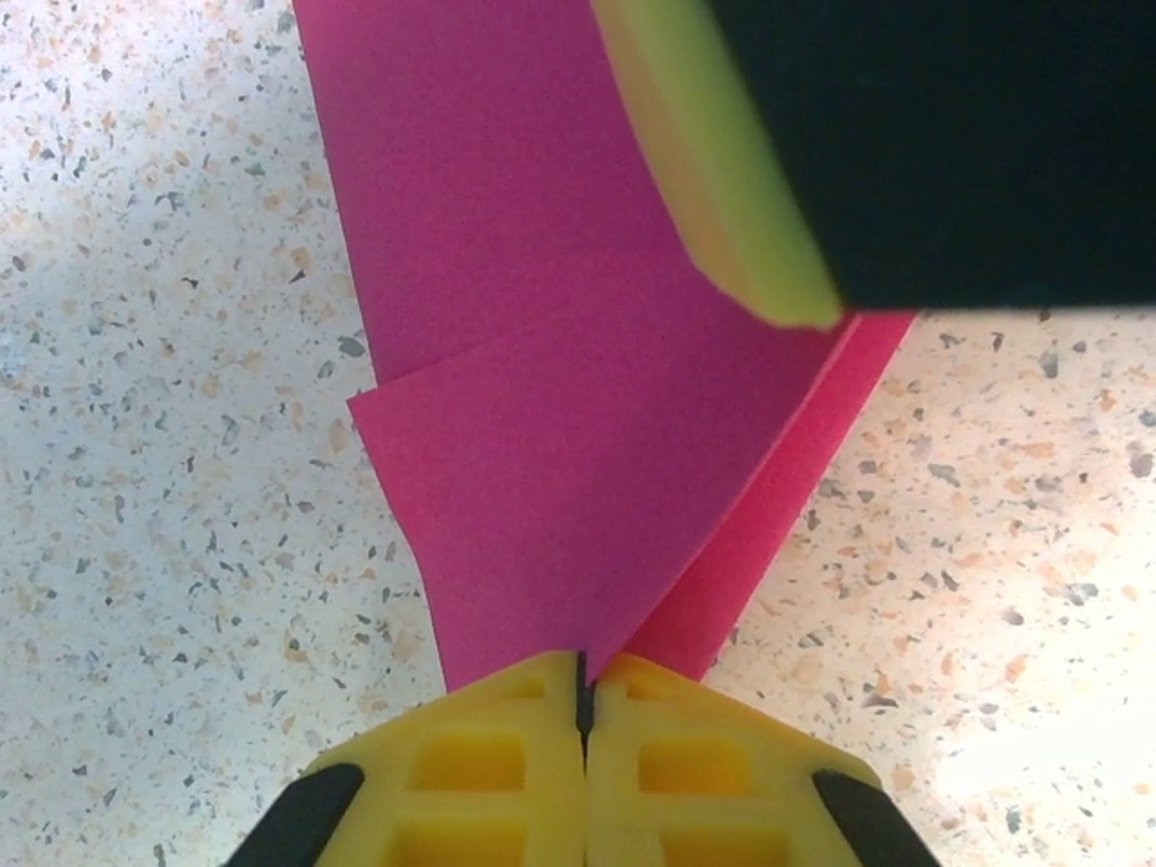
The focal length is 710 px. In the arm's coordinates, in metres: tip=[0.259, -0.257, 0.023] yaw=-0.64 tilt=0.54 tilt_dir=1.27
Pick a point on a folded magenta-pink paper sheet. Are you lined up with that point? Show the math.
Folded magenta-pink paper sheet: pixel (544, 436)
Spot straight below the gripper: (604, 663)
Gap right in the picture ≈ -0.009 m
Gap up in the picture ≈ 0.034 m
Picture right, in the arm's axes = (cos(yaw), sin(yaw)) = (cos(-0.64), sin(-0.64)) = (0.802, -0.597)
Picture up, in the arm's axes = (-sin(yaw), cos(yaw)) = (0.597, 0.802)
Move = gap right * picture right + gap up * picture up = -0.009 * (0.802, -0.597) + 0.034 * (0.597, 0.802) = (0.013, 0.033) m
New position = tip + move = (0.259, -0.257) + (0.013, 0.033) = (0.272, -0.224) m
Distance to move = sqrt(0.013^2 + 0.033^2) = 0.035 m
Lined up (within 0.02 m)? 0.035 >= 0.02, so no
